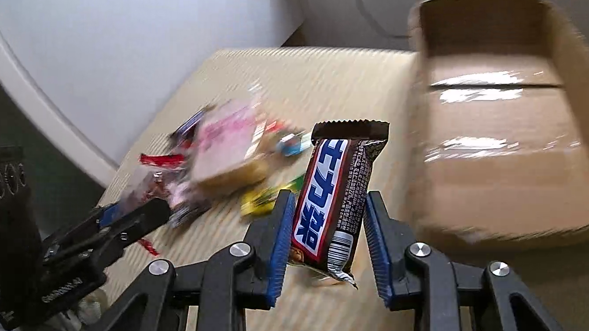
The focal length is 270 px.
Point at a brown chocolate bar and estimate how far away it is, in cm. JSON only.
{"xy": [333, 196], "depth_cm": 11.3}
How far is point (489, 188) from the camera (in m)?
0.179
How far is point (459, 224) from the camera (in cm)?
17.2
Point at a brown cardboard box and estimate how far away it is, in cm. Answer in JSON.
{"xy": [526, 154], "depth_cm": 18.2}
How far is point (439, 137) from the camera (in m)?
0.226
